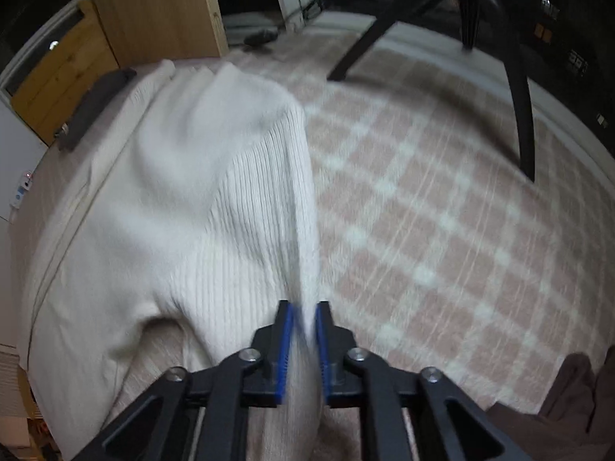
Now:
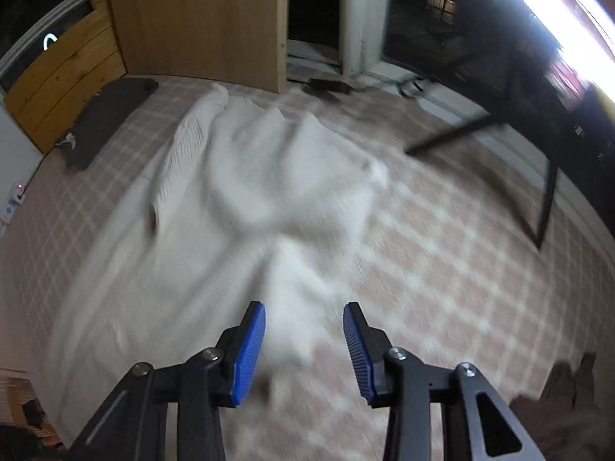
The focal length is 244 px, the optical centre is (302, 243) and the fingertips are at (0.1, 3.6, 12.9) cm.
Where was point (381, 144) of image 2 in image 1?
[299, 76]
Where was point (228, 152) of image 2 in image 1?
[160, 112]
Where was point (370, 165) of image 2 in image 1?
[271, 92]
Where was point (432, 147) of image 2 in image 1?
[351, 66]
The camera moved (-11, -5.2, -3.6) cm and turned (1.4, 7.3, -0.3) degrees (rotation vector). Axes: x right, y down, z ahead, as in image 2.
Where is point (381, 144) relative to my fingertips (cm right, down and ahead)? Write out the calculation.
Same point in image 1: (299, 76)
Lens distortion: too large to triangulate
Estimated depth ≈ 22.1 cm
Right of the camera ≈ 7.9 cm
Down from the camera ≈ -9.9 cm
Offset = (right, down, depth) − fingertips = (7.9, -9.9, 22.1) − (0.1, 3.6, 12.9) = (7.8, -13.5, 9.2) cm
If I closed now, would that point be between the fingertips? no
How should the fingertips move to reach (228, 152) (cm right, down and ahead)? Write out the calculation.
Same point in image 1: (160, 112)
Lens distortion: too large to triangulate
Estimated depth ≈ 23.0 cm
Right of the camera ≈ -7.7 cm
Down from the camera ≈ -9.4 cm
Offset = (right, down, depth) − fingertips = (-7.7, -9.4, 23.0) − (0.1, 3.6, 12.9) = (-7.8, -13.0, 10.1) cm
If I closed now, would that point be between the fingertips? no
